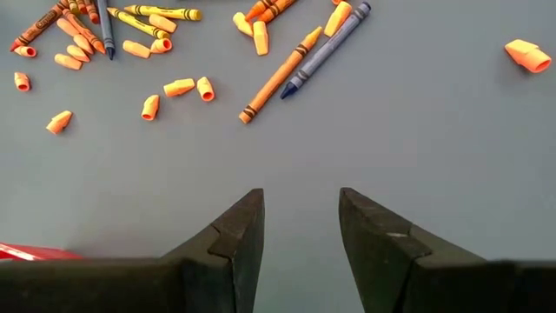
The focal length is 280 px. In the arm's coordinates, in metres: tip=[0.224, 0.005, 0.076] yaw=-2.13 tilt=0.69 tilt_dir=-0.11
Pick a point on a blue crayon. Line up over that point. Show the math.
Blue crayon: pixel (360, 13)
Going straight down, the gripper lands at: (335, 213)
Error right in the picture: about 0.026 m
Error up in the picture: about 0.143 m
Picture right, in the arm's axes = (cos(yaw), sin(yaw)) = (cos(-2.13), sin(-2.13)) = (-0.531, -0.848)
Picture up, in the arm's axes = (-sin(yaw), cos(yaw)) = (0.848, -0.531)
Move = error right * picture right + error up * picture up = 0.026 * (-0.531, -0.848) + 0.143 * (0.848, -0.531) = (0.107, -0.098) m
Goal = tip + move = (0.224, 0.005) + (0.107, -0.098) = (0.331, -0.093) m
Length of the move = sqrt(0.107^2 + (-0.098)^2) = 0.145 m
Lined up before the move (within 0.02 m)? 0.145 >= 0.02, so no
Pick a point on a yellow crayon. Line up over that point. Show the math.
Yellow crayon: pixel (128, 18)
Going straight down, the gripper lands at: (335, 213)
Error right in the picture: about -0.189 m
Error up in the picture: about 0.189 m
Picture right, in the arm's axes = (cos(yaw), sin(yaw)) = (cos(-2.13), sin(-2.13)) = (-0.531, -0.848)
Picture up, in the arm's axes = (-sin(yaw), cos(yaw)) = (0.848, -0.531)
Move = error right * picture right + error up * picture up = -0.189 * (-0.531, -0.848) + 0.189 * (0.848, -0.531) = (0.261, 0.060) m
Goal = tip + move = (0.224, 0.005) + (0.261, 0.060) = (0.485, 0.065) m
Length of the move = sqrt(0.261^2 + 0.060^2) = 0.268 m
Lined up before the move (within 0.02 m)? 0.268 >= 0.02, so no
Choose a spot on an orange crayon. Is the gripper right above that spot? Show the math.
Orange crayon: pixel (306, 46)
Going straight down, the gripper lands at: (335, 213)
Error right in the picture: about -0.013 m
Error up in the picture: about 0.123 m
Picture right, in the arm's axes = (cos(yaw), sin(yaw)) = (cos(-2.13), sin(-2.13)) = (-0.531, -0.848)
Picture up, in the arm's axes = (-sin(yaw), cos(yaw)) = (0.848, -0.531)
Move = error right * picture right + error up * picture up = -0.013 * (-0.531, -0.848) + 0.123 * (0.848, -0.531) = (0.111, -0.054) m
Goal = tip + move = (0.224, 0.005) + (0.111, -0.054) = (0.335, -0.049) m
Length of the move = sqrt(0.111^2 + (-0.054)^2) = 0.123 m
Lined up (within 0.02 m)? 0.123 >= 0.02, so no
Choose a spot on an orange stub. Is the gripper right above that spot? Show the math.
Orange stub: pixel (527, 56)
Going straight down, the gripper lands at: (335, 213)
Error right in the picture: about 0.119 m
Error up in the picture: about 0.089 m
Picture right, in the arm's axes = (cos(yaw), sin(yaw)) = (cos(-2.13), sin(-2.13)) = (-0.531, -0.848)
Picture up, in the arm's axes = (-sin(yaw), cos(yaw)) = (0.848, -0.531)
Move = error right * picture right + error up * picture up = 0.119 * (-0.531, -0.848) + 0.089 * (0.848, -0.531) = (0.012, -0.148) m
Goal = tip + move = (0.224, 0.005) + (0.012, -0.148) = (0.236, -0.143) m
Length of the move = sqrt(0.012^2 + (-0.148)^2) = 0.148 m
Lined up (within 0.02 m)? 0.148 >= 0.02, so no
